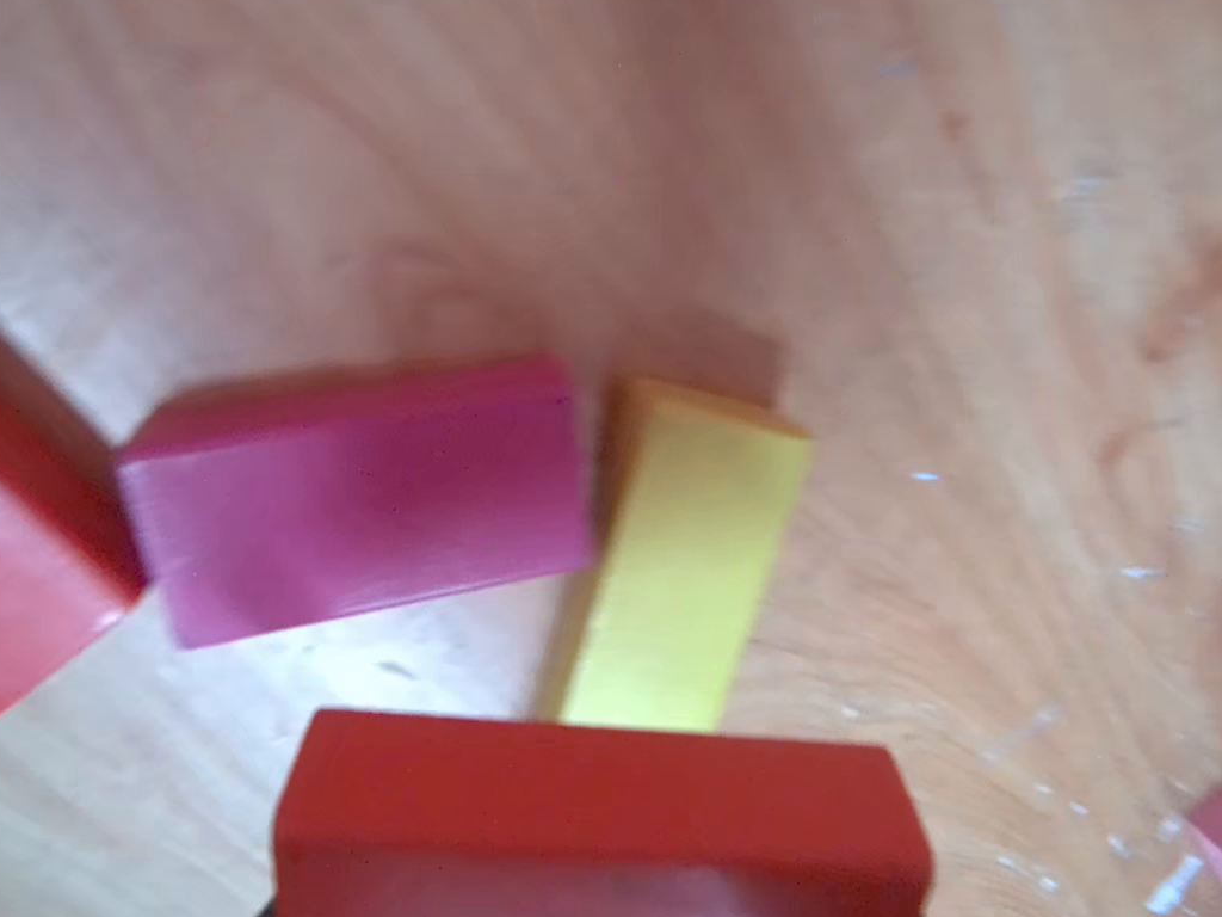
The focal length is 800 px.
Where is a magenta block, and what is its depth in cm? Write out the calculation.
Location: (355, 498)
Endpoints: (136, 537), (580, 447)
Span in the image = sqrt((580 - 136)^2 + (537 - 447)^2) = 453 px
Physical span ≈ 6.1 cm
Distance = focal length * physical span / span in the image = 800 * 6.1 / 453 = 10.8 cm
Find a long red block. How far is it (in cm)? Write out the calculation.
Location: (538, 886)
Endpoints: (276, 873), (924, 898)
Span in the image = sqrt((924 - 276)^2 + (898 - 873)^2) = 648 px
Physical span ≈ 6.0 cm
Distance = focal length * physical span / span in the image = 800 * 6.0 / 648 = 7.4 cm
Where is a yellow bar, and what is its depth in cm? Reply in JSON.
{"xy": [705, 463], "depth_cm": 12.3}
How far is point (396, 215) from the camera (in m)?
0.11
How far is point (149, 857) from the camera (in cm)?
13.7
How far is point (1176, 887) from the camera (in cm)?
22.6
